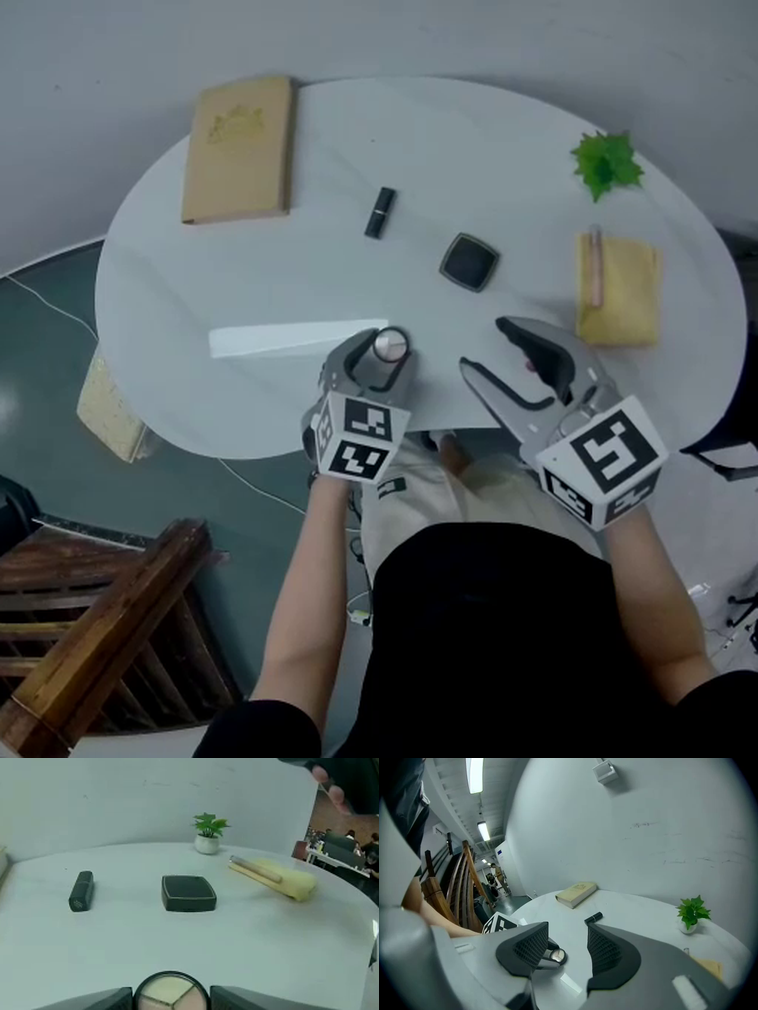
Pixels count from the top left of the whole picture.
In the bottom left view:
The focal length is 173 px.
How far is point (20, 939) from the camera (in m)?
0.144
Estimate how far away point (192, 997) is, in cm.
10.1
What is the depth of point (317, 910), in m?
0.251
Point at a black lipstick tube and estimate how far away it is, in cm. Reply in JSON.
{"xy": [81, 890], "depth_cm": 19.4}
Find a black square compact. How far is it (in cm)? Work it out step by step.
Location: (189, 893)
Edge pixels: (161, 893), (214, 893)
Size in the image = 214 - 161 = 53 px
Actual size ≈ 6.7 cm
Distance = focal length × actual size / size in the image = 173 × 6.7 / 53 = 21.9 cm
